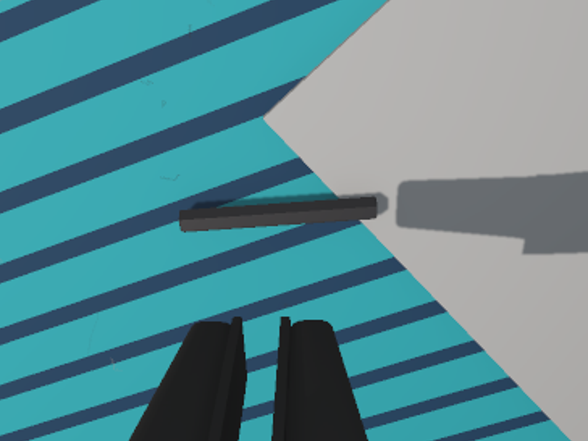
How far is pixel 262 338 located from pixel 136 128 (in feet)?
0.271

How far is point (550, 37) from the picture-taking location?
0.509 feet

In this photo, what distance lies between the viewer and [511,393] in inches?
8.35

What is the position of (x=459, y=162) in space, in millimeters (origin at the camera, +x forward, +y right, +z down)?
(170, 49, -17)

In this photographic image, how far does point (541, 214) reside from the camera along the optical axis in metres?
0.177

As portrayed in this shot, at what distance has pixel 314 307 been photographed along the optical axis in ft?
0.636

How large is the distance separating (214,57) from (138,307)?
3.43 inches

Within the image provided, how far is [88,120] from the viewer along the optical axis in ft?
0.542

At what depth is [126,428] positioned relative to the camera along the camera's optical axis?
21.6 cm

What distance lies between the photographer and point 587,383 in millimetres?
207

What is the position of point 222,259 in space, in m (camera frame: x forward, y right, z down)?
(0.185, -0.023, 0.013)

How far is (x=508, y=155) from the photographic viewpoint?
0.169m

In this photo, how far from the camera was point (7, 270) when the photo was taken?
186 mm

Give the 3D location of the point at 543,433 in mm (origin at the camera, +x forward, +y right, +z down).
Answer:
(221, 99, 84)
